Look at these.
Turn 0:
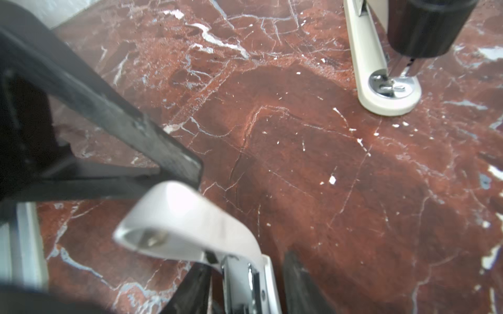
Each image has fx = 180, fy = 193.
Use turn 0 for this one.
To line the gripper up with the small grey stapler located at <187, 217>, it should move 2 cm left and 5 cm up.
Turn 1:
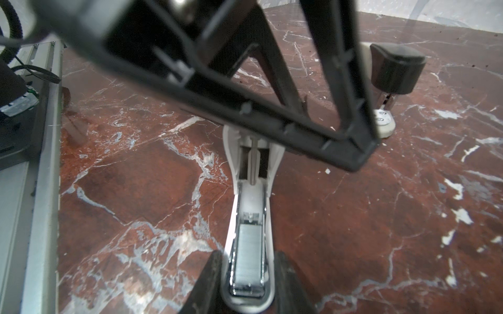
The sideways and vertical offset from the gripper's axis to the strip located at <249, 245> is 0 cm right and 1 cm up.
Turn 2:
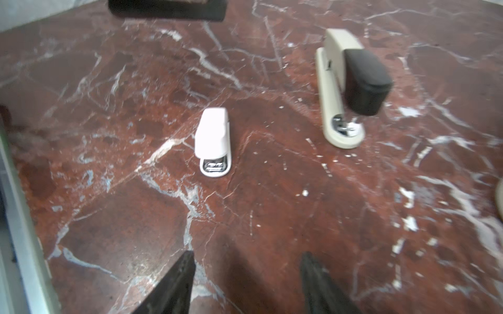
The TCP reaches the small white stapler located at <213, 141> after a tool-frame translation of 2 cm left, 4 cm up and 7 cm forward.
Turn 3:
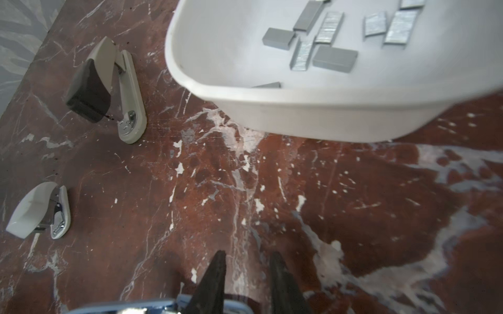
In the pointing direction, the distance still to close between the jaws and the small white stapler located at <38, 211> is 8 cm.
